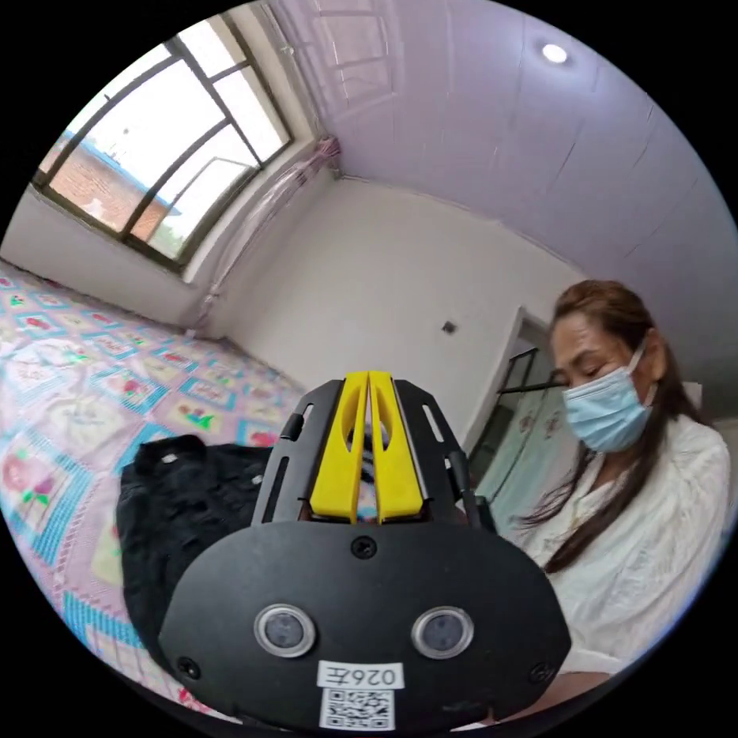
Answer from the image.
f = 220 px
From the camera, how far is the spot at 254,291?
It's 1.87 m away.
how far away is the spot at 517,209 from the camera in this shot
It's roughly 1.43 m from the lens.
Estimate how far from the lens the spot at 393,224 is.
The spot at 393,224 sits about 1.79 m away.
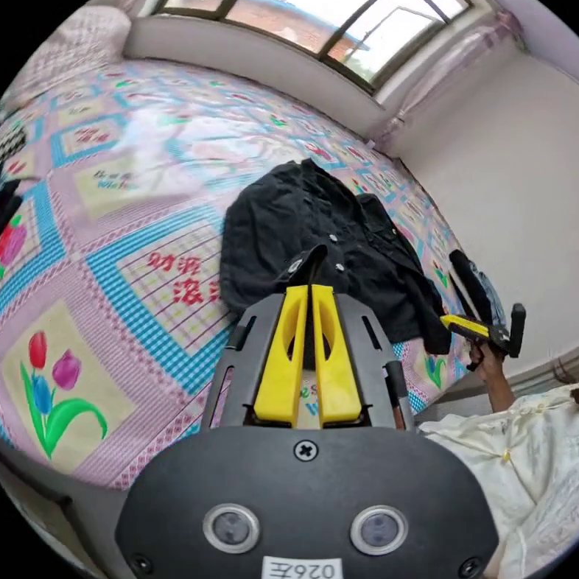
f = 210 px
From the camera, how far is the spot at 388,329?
It's 0.41 m away.
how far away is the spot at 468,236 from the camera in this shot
It's roughly 1.14 m from the lens.
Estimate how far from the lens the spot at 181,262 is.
The spot at 181,262 sits about 0.28 m away.
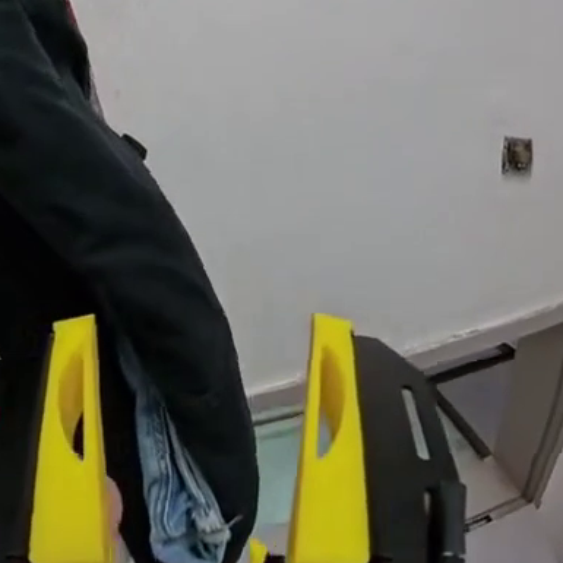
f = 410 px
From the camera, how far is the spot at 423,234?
It's 1.12 m away.
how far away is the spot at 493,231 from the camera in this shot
It's roughly 1.17 m from the lens.
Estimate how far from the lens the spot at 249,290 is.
The spot at 249,290 sits about 1.06 m away.
